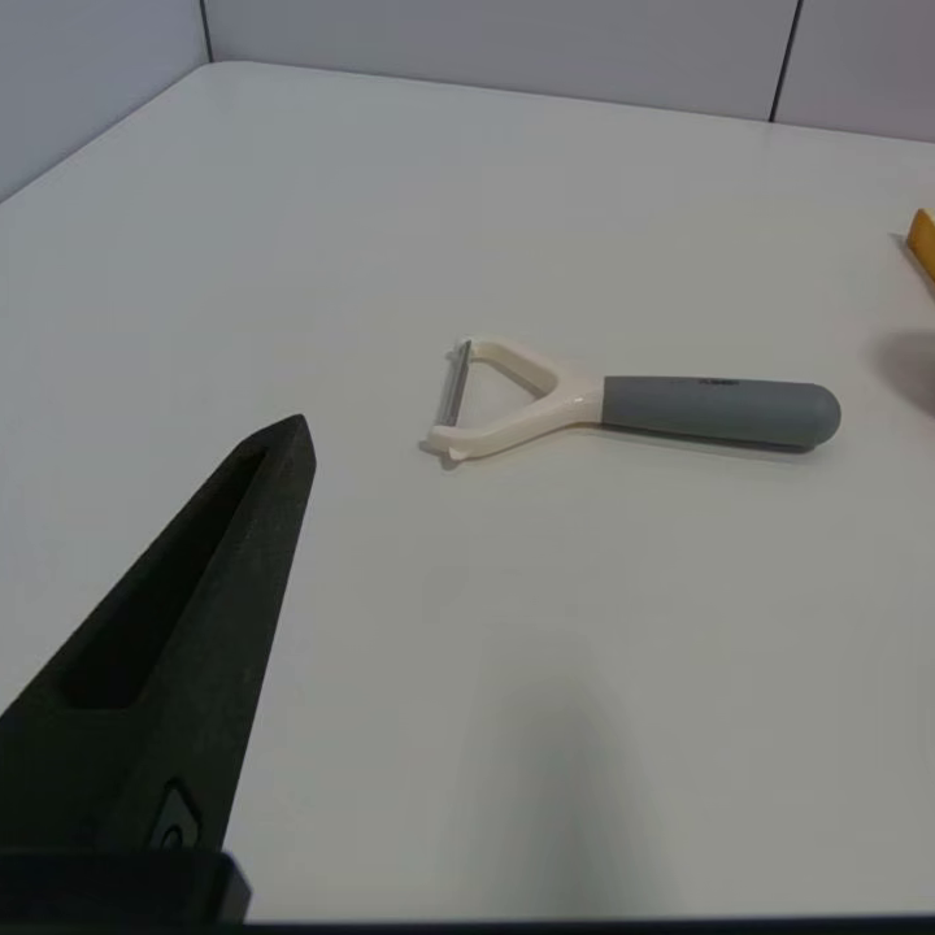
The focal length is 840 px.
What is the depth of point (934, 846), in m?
0.19
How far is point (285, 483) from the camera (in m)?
0.11
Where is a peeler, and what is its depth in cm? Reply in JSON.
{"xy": [769, 413], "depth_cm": 29.0}
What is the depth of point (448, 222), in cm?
41.5
